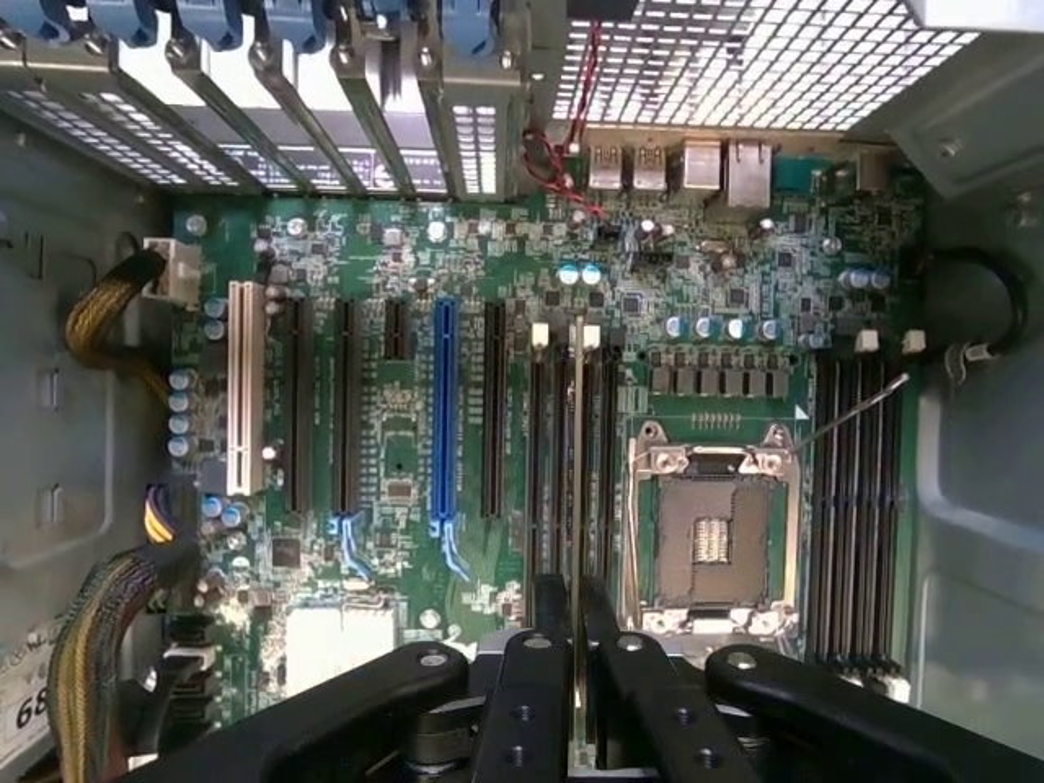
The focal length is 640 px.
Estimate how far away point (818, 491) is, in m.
0.278
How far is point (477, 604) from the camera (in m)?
0.276
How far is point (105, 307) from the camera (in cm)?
19.9
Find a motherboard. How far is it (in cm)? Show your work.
Position in the image: (441, 403)
Endpoints: (172, 463), (911, 410)
Size in pixels = sqrt((911 - 172)^2 + (463 - 410)^2) = 741 px
Actual size ≈ 32.0 cm
Distance = focal length * actual size / size in pixels = 640 * 32.0 / 741 = 27.6 cm
